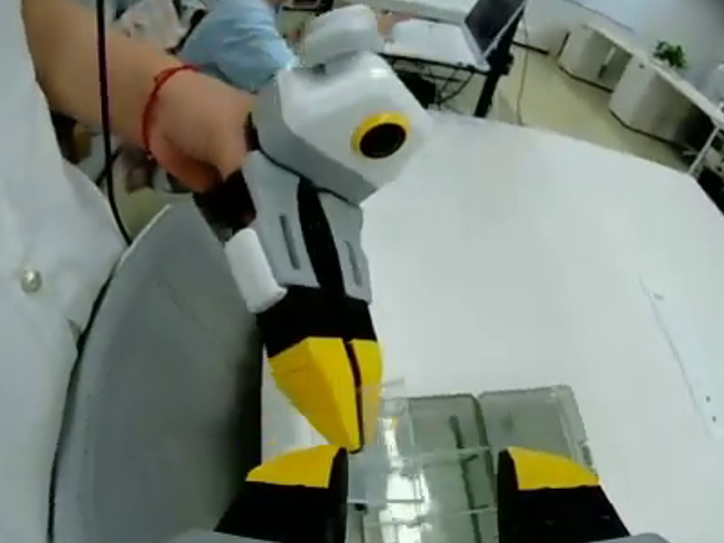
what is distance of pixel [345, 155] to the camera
170 millimetres
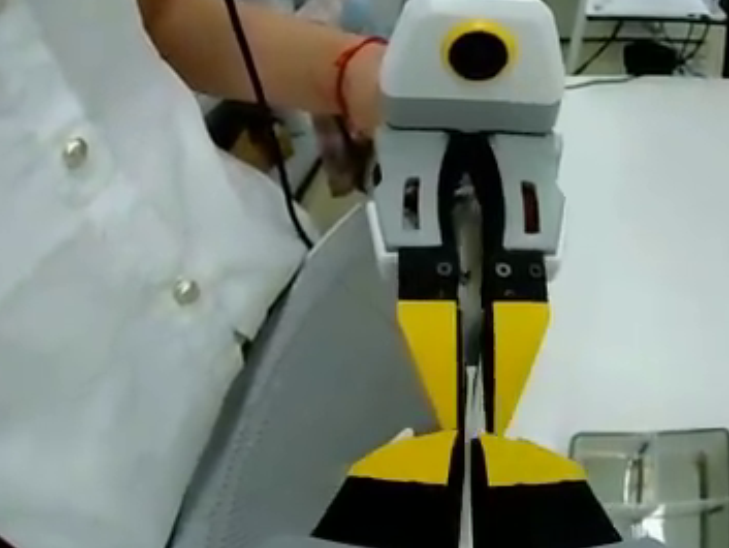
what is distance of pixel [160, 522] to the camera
182 millimetres
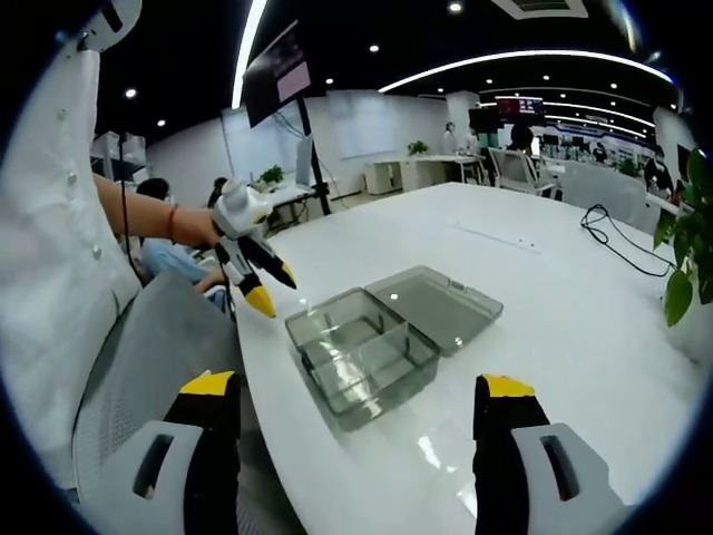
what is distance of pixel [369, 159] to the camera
5031 millimetres
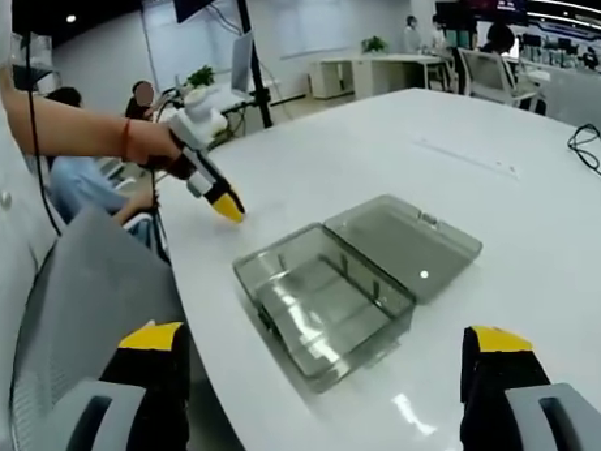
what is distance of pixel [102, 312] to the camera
230 millimetres
